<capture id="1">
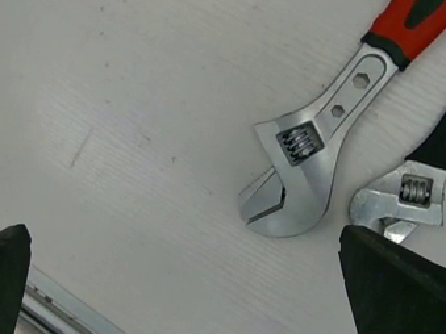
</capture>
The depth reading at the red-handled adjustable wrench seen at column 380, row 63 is 28.6 centimetres.
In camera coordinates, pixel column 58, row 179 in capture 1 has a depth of 33.5 centimetres.
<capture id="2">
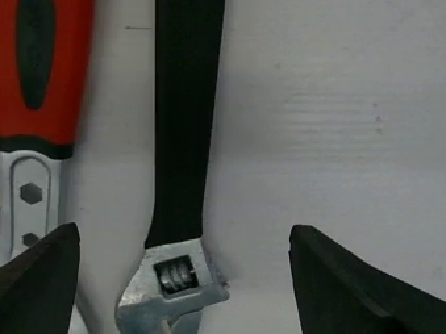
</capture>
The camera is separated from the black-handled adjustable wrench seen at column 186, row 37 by 17.7 centimetres.
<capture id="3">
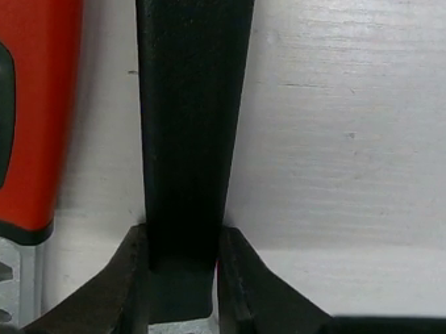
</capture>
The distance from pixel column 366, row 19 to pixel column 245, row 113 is 3.4 centimetres.
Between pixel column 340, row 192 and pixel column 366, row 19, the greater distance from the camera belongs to pixel column 340, row 192.
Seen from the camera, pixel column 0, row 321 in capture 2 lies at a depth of 8.6 centimetres.
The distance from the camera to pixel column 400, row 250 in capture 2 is 22.3 centimetres.
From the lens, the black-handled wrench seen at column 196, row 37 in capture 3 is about 10.1 centimetres away.
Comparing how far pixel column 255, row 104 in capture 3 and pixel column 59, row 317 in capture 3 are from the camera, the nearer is pixel column 59, row 317 in capture 3.
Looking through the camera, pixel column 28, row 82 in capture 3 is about 10.3 centimetres away.
